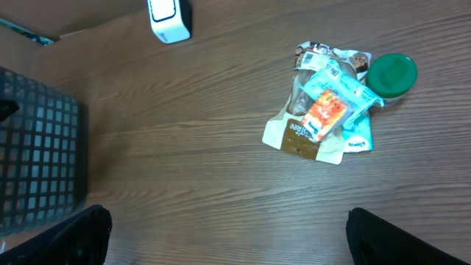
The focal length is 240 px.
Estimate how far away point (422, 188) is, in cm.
38.9
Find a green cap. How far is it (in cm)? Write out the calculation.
Position in the image: (391, 76)
Edge pixels: (376, 59), (407, 90)
Apparent size = √((407 - 376)² + (90 - 59)²) = 44 px
True size ≈ 6.4 cm
Distance from the camera = focal length × true size / apparent size = 240 × 6.4 / 44 = 34.9 cm
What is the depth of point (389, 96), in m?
0.367
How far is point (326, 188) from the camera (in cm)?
44.4
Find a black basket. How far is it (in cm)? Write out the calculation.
Position in the image: (43, 131)
Edge pixels: (43, 85), (43, 224)
Apparent size = 224 - 85 = 139 px
True size ≈ 34.3 cm
Distance from the camera = focal length × true size / apparent size = 240 × 34.3 / 139 = 59.2 cm
